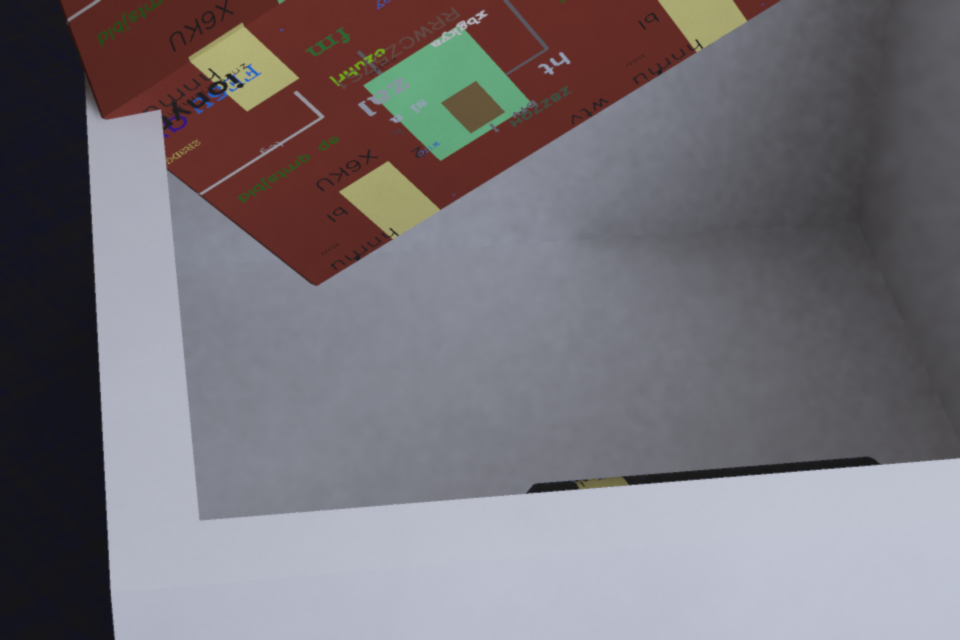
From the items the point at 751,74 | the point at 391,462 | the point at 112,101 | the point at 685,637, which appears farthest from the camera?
the point at 751,74

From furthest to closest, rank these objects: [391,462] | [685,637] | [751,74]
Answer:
[751,74], [391,462], [685,637]

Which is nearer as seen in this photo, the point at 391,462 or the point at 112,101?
the point at 112,101

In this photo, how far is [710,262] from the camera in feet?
2.586

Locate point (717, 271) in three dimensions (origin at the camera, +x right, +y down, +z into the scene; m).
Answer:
(0.077, -0.016, 0.784)

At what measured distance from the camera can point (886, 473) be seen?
0.383 m

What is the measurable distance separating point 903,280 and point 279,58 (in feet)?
1.154

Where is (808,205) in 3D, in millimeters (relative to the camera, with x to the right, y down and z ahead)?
(109, -38, 802)

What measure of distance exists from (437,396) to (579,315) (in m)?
0.060

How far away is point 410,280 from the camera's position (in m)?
0.775

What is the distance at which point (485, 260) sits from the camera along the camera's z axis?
0.785 meters

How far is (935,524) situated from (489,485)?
0.332 metres

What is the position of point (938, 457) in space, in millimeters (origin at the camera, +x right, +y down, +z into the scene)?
(136, 41, 716)

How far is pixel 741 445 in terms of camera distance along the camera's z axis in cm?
71.8

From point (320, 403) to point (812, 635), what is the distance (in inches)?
13.99

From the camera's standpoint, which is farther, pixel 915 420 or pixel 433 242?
pixel 433 242

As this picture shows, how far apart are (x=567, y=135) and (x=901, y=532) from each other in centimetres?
40.6

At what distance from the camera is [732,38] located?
756 mm

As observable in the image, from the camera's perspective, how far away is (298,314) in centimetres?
76.0

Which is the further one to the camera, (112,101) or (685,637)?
(112,101)

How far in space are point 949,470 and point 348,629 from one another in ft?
0.323

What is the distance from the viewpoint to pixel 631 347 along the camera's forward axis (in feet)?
2.468

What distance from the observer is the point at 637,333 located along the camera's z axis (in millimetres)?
758
